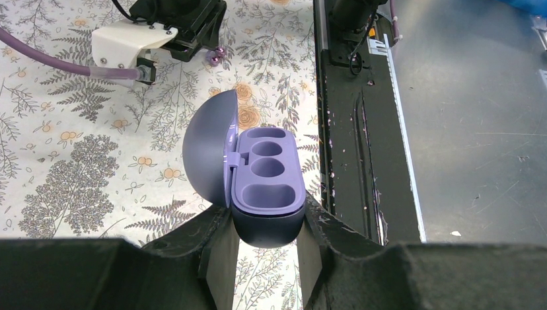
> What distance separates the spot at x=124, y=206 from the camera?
12.7 inches
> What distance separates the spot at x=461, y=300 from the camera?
1.2 inches
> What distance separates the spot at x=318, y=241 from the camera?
3.0 inches
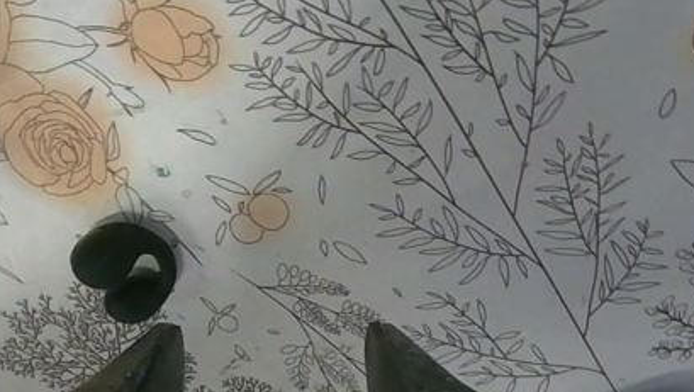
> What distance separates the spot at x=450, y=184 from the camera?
6.6 inches
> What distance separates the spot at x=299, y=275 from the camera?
7.1 inches
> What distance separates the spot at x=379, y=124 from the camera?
6.3 inches
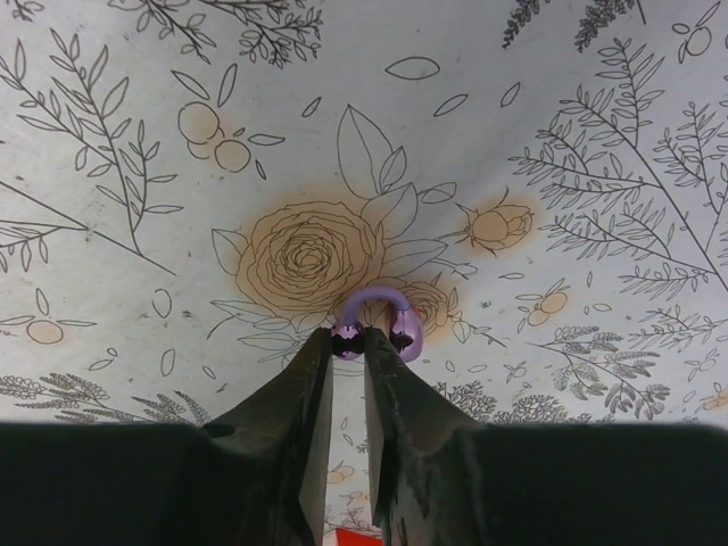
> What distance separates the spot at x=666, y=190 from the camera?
6.0 inches
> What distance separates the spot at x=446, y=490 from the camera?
1.6 inches
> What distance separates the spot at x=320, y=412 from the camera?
3.7 inches
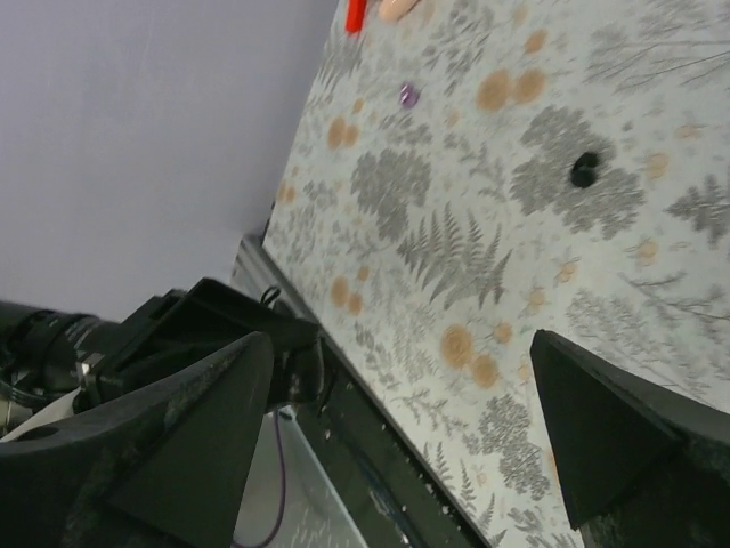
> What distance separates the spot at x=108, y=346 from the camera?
10.2 inches
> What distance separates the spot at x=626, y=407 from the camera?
3.2 inches
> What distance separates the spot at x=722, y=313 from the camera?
10.9 inches
